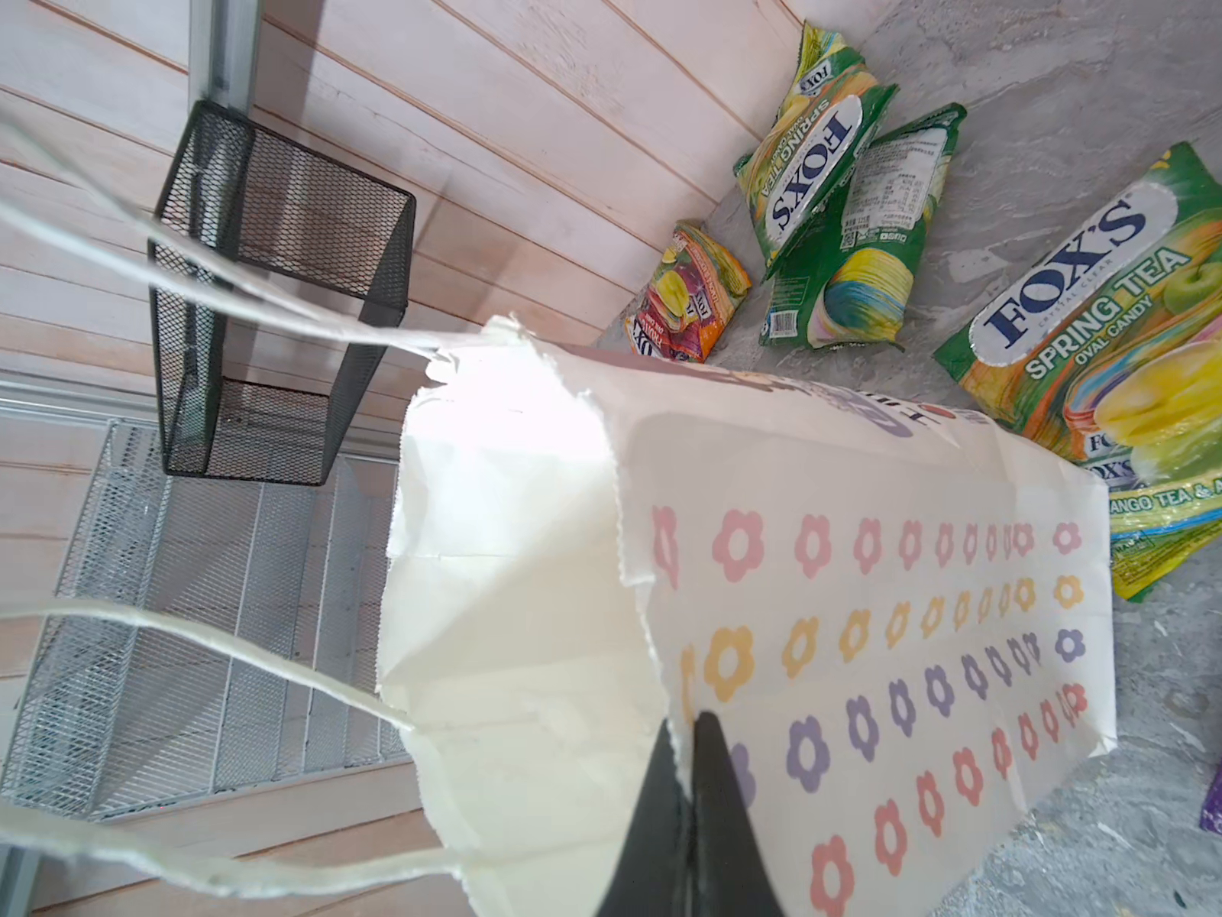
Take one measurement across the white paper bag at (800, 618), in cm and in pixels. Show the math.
Physical size ≈ 30.2 cm
Edges: (383, 618), (1110, 618)
Apparent size = 1110 - 383 = 727 px
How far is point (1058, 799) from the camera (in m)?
0.25
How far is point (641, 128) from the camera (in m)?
0.44
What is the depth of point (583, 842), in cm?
16.6
